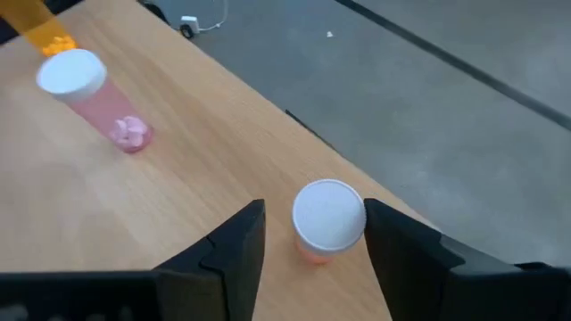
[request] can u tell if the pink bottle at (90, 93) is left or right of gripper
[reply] left
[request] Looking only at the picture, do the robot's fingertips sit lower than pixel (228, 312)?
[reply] no
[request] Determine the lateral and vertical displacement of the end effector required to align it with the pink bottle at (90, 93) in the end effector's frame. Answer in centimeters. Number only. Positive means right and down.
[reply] -10.1, -3.9
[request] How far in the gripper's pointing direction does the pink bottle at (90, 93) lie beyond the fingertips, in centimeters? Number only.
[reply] 3.5
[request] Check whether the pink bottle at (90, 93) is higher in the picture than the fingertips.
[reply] yes
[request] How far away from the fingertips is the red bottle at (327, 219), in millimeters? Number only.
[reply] 10
